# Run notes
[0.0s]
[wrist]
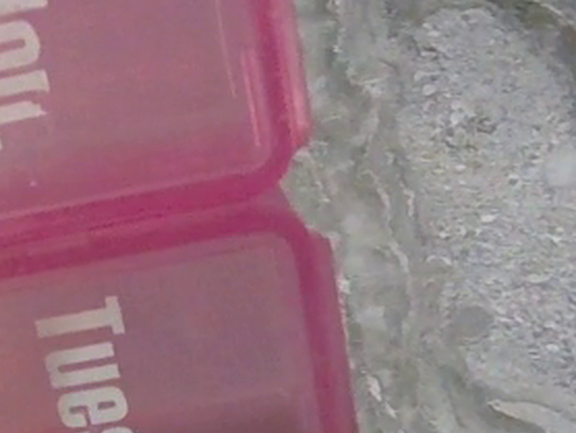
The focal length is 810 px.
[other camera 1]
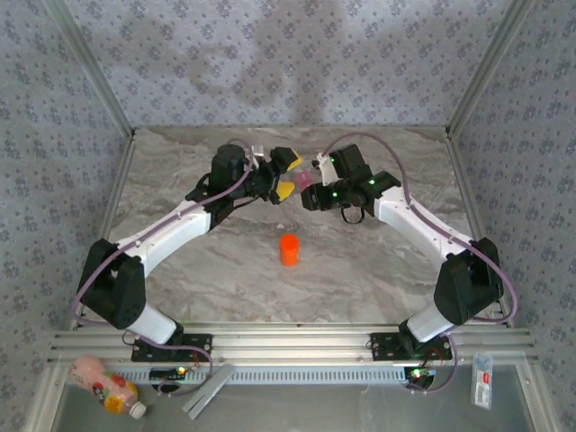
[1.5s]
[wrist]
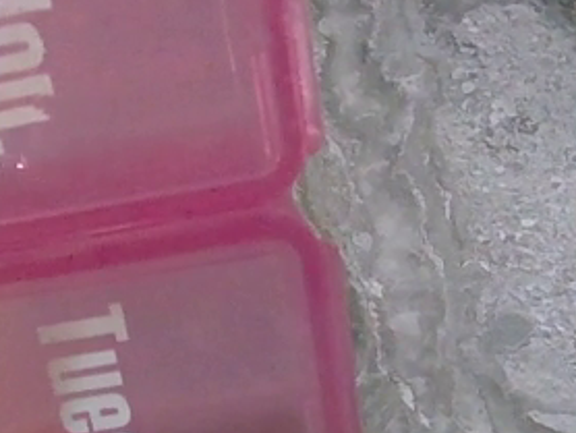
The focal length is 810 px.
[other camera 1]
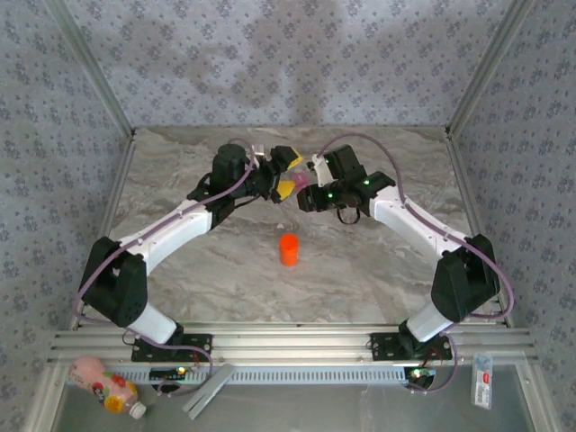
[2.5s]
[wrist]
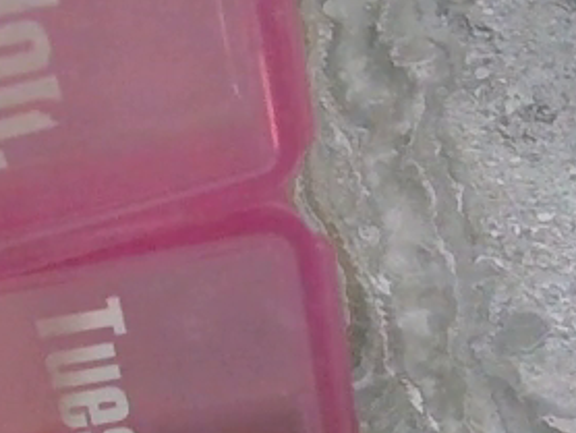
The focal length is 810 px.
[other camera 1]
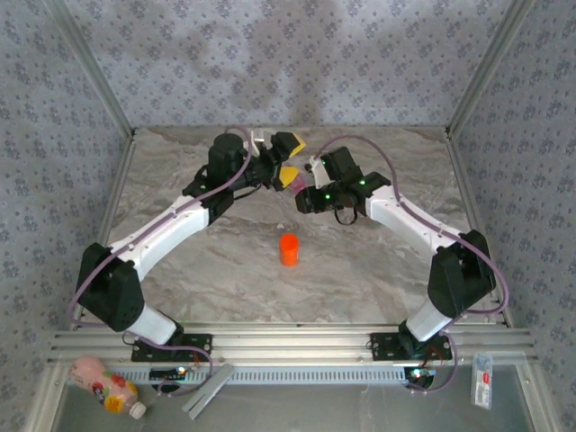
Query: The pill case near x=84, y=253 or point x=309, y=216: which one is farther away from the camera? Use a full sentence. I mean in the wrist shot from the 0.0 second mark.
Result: Comparing the pill case near x=84, y=253 with point x=309, y=216, the object at greater depth is point x=309, y=216.
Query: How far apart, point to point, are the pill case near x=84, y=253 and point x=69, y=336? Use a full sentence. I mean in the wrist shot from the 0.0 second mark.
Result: As the crow flies, the pill case near x=84, y=253 to point x=69, y=336 is 0.007 m.
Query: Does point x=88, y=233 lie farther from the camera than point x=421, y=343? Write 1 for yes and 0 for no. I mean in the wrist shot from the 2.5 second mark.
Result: 0
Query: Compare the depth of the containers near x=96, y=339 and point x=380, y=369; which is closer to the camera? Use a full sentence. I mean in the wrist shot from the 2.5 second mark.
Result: Between the containers near x=96, y=339 and point x=380, y=369, the one that comes first in depth is the containers near x=96, y=339.
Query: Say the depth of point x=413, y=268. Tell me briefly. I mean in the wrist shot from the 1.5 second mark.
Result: Point x=413, y=268 lies at roughly 0.260 m from the camera.
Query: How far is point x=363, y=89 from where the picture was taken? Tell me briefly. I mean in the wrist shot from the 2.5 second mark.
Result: The camera's distance to point x=363, y=89 comes out to 0.258 m.
